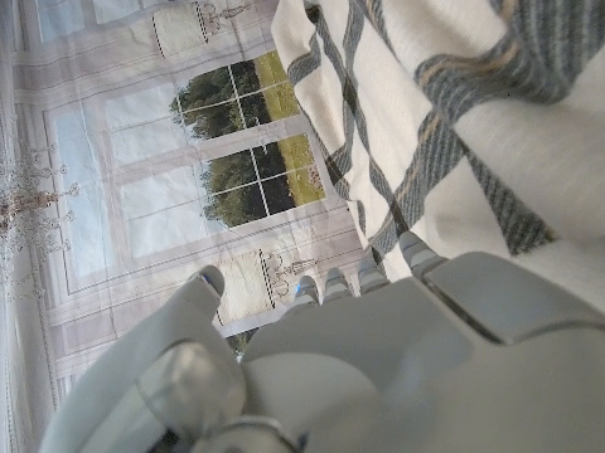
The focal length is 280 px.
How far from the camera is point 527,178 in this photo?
96mm

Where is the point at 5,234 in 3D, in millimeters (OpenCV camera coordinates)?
(-633, 16, 577)

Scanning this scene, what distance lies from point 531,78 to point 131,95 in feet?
2.415

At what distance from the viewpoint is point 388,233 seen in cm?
35.4

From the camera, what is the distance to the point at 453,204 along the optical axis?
7.55 inches

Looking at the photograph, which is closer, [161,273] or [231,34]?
[161,273]

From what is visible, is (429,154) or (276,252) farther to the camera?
(276,252)

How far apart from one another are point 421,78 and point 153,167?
1.949 ft

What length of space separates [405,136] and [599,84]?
150mm

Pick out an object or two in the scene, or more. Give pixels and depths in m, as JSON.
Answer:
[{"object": "cloth", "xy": [527, 139], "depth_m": 0.097}]

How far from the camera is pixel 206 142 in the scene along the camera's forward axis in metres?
0.611

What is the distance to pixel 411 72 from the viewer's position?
6.08 inches

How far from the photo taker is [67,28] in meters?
0.663

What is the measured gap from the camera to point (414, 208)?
26.6cm

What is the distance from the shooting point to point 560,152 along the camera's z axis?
3.47 inches

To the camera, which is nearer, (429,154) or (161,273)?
(429,154)

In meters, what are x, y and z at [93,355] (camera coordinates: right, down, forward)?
(-0.404, 0.230, 0.524)

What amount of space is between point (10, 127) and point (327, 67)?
712 mm
